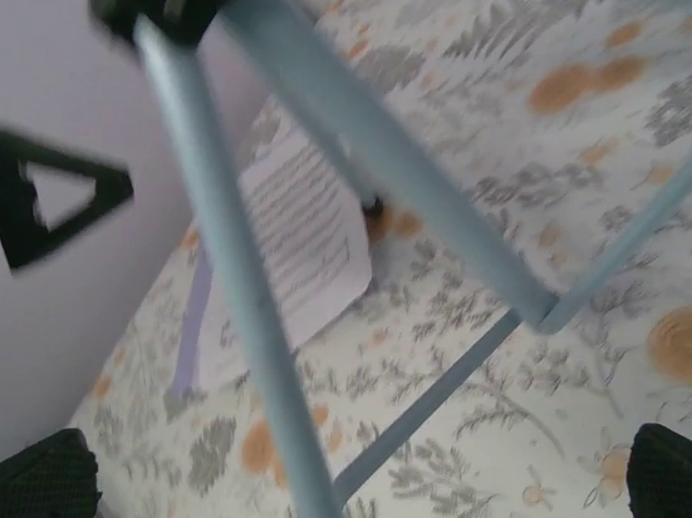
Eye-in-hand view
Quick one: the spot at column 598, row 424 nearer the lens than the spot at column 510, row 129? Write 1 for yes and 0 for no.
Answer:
1
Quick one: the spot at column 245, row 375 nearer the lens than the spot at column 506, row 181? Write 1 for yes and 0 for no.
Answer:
0
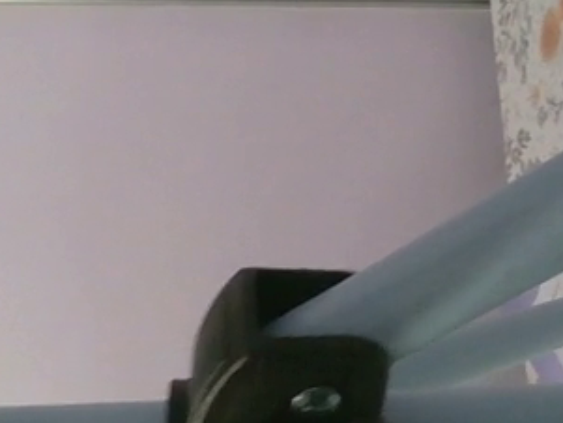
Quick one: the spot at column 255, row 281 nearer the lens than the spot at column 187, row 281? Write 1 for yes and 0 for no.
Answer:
1
